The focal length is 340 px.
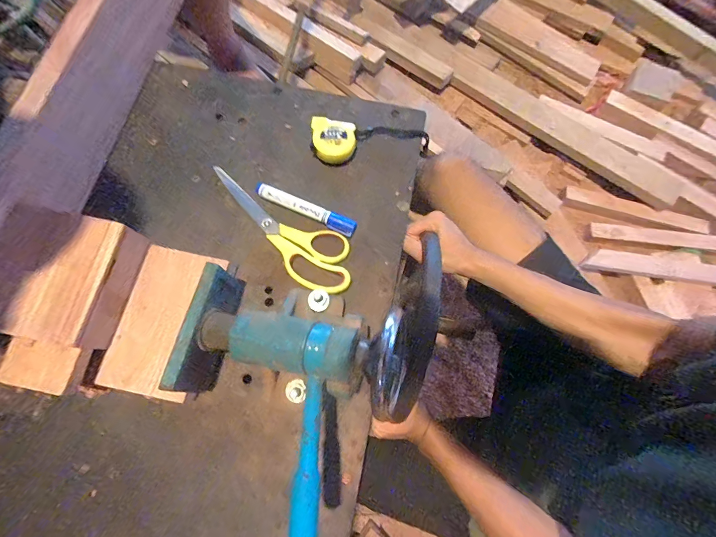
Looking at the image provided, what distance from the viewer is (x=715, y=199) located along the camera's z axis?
1078 millimetres

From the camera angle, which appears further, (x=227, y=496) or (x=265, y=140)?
(x=265, y=140)

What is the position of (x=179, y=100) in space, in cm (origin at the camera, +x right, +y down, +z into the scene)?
(-25.1, -23.6, 47.3)

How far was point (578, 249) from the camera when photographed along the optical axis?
1.082m

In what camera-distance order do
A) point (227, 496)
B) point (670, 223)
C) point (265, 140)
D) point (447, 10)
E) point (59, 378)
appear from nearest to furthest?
1. point (59, 378)
2. point (227, 496)
3. point (265, 140)
4. point (670, 223)
5. point (447, 10)

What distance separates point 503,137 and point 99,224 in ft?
4.021

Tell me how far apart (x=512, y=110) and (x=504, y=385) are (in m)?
1.060

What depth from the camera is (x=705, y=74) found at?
1232mm

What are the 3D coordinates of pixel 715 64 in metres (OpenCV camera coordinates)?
(1.282, -0.731, 1.207)

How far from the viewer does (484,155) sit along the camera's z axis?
3.870 ft

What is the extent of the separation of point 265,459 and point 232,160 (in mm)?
371

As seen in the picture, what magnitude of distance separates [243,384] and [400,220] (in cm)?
27.7

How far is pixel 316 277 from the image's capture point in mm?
405

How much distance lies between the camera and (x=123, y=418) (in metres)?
0.367

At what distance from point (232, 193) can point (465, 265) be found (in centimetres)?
32.5

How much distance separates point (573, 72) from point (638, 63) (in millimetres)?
256

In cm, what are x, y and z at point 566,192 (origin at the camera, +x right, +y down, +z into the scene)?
(71.0, -25.9, 114.4)

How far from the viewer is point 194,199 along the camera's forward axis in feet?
1.449

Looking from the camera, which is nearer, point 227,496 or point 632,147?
point 227,496

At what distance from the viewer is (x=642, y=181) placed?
1087mm

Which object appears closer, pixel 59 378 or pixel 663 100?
pixel 59 378

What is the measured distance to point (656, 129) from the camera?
3.754ft

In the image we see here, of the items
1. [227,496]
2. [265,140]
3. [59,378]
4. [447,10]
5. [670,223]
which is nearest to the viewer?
[59,378]
